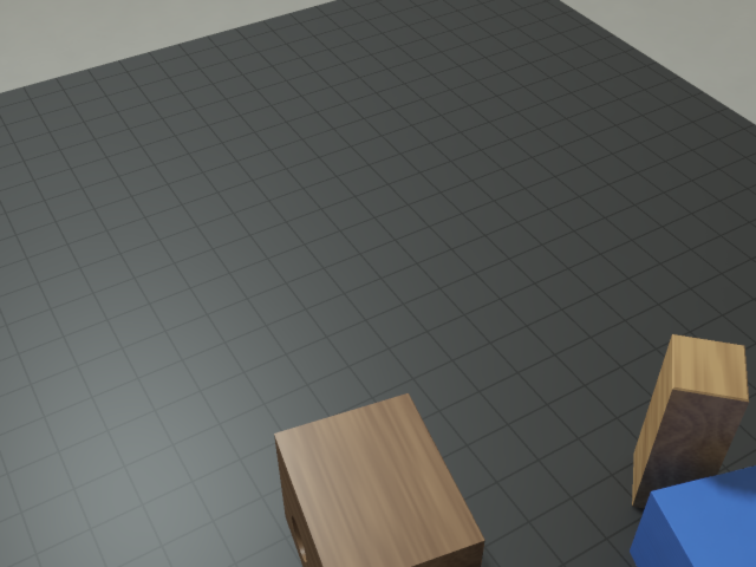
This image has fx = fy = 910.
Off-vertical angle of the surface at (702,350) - 90 deg
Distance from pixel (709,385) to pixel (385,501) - 16 cm
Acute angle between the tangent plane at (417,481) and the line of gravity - 90 deg
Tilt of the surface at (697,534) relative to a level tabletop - 0 deg
